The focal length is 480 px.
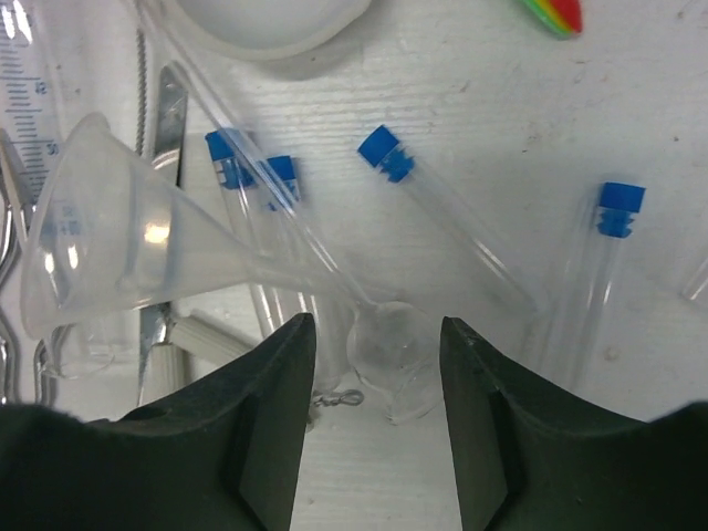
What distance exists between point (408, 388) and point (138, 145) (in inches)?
5.09

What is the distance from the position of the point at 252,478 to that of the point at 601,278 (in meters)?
0.136

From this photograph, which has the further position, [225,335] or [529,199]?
[225,335]

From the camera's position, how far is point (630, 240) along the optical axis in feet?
0.519

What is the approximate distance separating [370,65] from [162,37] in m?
0.070

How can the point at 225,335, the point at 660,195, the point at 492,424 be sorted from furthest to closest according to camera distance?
1. the point at 225,335
2. the point at 660,195
3. the point at 492,424

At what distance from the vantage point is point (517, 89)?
6.04 inches

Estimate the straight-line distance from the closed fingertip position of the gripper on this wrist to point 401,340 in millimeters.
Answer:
28

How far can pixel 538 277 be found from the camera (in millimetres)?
164

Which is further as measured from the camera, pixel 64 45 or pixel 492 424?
pixel 64 45

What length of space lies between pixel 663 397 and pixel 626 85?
0.365 ft

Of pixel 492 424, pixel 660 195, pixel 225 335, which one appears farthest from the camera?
pixel 225 335

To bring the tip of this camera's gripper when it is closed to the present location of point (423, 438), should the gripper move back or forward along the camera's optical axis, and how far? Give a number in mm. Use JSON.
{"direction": "forward", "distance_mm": 32}

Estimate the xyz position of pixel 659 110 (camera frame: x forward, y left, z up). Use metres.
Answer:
(0.149, -0.100, 0.051)

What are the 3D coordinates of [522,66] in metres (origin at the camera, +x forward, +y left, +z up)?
(0.152, -0.055, 0.065)

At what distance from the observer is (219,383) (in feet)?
0.300

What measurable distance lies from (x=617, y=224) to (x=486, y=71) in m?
0.066

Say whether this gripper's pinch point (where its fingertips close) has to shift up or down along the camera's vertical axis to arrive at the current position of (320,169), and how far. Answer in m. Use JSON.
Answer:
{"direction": "up", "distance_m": 0.051}

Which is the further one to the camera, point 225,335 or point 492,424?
point 225,335

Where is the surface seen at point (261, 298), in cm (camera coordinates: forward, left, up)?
(17.7, 3.3, -1.2)

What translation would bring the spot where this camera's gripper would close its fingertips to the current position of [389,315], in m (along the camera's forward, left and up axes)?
(0.023, -0.006, 0.000)

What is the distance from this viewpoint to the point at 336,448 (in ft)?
0.612

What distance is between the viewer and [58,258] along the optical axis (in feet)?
0.455

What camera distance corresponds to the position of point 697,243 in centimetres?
15.6

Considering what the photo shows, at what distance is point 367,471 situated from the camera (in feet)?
0.613

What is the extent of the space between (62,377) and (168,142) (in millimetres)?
102

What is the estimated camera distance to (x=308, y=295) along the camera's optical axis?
6.87 inches
